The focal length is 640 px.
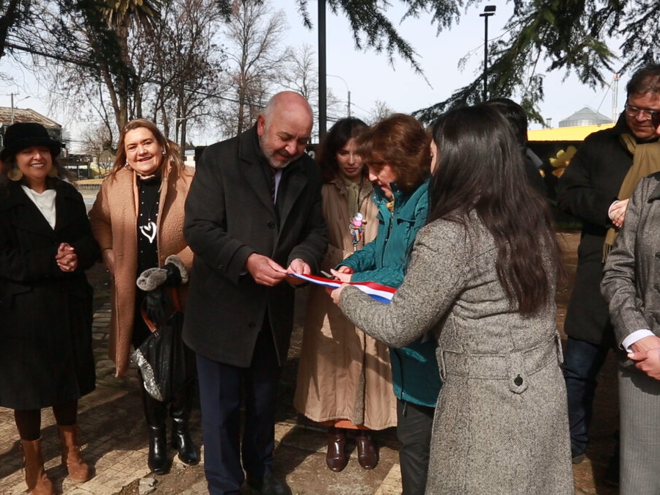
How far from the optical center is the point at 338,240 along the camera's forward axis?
11.7 feet

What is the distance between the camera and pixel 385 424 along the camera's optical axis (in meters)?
3.51

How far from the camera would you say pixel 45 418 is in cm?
412

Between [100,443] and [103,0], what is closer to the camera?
[100,443]

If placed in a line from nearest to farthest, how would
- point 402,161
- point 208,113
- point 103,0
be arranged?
point 402,161 → point 103,0 → point 208,113

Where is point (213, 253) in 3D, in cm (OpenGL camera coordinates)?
(-51, -3, -278)

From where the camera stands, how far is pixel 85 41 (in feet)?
21.6

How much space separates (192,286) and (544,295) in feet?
5.43

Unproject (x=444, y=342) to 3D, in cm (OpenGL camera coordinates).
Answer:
(36, -30, -208)

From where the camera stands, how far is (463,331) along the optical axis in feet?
6.60

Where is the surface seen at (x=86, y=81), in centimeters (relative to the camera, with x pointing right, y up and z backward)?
(-323, 221, -836)

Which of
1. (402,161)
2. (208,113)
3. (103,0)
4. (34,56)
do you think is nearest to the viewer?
(402,161)

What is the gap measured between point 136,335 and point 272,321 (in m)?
1.02

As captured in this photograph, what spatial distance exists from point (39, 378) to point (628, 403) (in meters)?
2.56

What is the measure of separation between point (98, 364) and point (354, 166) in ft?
9.81

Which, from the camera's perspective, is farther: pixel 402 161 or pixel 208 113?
pixel 208 113

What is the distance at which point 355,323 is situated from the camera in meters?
2.18

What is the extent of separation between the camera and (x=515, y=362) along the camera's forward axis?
1994mm

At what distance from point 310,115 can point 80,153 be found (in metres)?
40.8

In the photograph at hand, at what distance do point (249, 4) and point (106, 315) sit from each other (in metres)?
3.70

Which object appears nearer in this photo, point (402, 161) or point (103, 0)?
point (402, 161)

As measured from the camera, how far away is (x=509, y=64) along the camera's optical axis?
7.06 metres

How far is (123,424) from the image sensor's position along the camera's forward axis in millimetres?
4046
